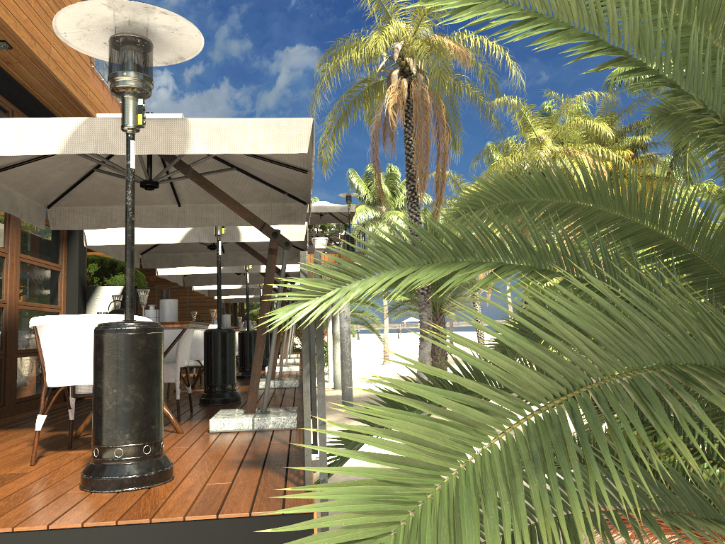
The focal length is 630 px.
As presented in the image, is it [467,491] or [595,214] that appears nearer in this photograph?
[467,491]

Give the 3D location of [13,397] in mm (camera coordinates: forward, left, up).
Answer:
(5682, 3156, -1240)

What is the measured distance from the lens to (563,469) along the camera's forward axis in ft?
3.47

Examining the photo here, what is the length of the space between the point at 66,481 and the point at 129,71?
1.94 metres

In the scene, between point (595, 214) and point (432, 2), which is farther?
point (595, 214)

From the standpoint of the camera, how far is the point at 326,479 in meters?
2.58

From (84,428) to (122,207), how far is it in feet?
7.43

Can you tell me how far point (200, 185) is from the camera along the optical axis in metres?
4.68

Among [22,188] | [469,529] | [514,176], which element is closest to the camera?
[469,529]

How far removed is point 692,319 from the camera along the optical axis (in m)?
1.63

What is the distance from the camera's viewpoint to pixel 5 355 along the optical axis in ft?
18.3

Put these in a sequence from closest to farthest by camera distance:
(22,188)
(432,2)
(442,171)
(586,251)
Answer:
(432,2) < (22,188) < (586,251) < (442,171)

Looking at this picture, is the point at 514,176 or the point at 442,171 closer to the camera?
the point at 442,171

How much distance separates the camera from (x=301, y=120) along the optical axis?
360 cm

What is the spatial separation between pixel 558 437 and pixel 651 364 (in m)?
0.39

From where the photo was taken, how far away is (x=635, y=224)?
3.14 meters

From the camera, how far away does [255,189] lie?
18.6 feet

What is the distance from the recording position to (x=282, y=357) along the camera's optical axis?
25.9ft

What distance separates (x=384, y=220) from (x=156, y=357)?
47183 millimetres

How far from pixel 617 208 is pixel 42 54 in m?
4.71

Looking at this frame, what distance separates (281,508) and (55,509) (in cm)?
89

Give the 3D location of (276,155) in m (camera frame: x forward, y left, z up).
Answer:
(4.62, 0.63, 0.77)

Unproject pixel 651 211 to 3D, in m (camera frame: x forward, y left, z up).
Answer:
(3.10, -1.43, 0.24)
